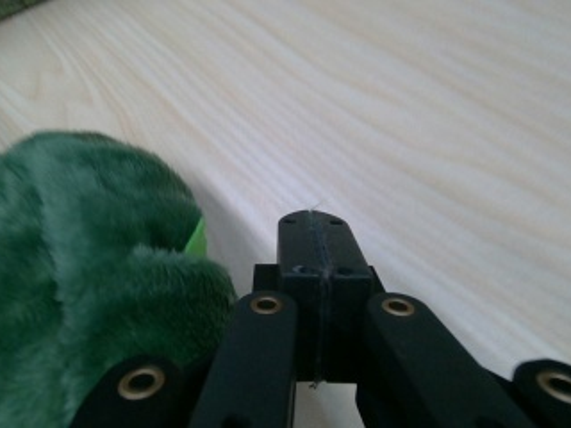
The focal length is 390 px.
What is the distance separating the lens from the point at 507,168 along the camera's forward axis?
177 millimetres

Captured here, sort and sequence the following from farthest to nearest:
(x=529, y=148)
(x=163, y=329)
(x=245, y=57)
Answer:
(x=245, y=57), (x=529, y=148), (x=163, y=329)

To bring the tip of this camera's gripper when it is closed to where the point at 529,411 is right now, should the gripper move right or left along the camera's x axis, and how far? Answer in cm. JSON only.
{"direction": "right", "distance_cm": 2.8}

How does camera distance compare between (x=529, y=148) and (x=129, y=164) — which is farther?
(x=529, y=148)

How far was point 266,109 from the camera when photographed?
203 millimetres

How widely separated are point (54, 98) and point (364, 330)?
228mm

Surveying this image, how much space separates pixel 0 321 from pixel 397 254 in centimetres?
13.8

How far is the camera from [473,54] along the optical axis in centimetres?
21.6

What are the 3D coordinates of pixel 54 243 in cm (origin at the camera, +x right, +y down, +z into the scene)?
(-6.9, 0.9, 11.3)

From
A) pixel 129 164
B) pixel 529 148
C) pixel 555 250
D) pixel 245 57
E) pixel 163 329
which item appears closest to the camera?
pixel 163 329

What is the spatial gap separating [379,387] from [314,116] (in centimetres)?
15.5

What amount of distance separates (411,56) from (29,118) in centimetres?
21.7

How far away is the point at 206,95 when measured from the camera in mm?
212

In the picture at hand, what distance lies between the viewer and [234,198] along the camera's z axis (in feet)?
0.580

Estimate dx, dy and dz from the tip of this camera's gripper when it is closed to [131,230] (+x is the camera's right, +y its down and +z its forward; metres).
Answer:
(-0.053, -0.001, 0.007)

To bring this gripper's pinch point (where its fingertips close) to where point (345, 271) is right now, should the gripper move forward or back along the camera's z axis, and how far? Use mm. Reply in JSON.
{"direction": "back", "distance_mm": 36}

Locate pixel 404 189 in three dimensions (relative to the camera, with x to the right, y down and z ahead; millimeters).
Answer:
(53, -11, 174)

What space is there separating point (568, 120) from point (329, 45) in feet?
0.418

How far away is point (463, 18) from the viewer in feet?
0.758

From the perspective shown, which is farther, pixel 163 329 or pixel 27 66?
pixel 27 66

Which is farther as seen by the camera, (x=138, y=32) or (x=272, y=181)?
(x=138, y=32)

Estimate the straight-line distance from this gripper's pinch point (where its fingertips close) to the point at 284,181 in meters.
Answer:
0.071

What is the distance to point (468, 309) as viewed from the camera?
147mm

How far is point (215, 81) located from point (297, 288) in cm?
17.2

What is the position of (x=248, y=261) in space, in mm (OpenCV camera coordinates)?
(-15, 20, 162)

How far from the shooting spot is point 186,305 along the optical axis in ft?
0.290

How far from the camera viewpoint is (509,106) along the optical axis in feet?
0.641
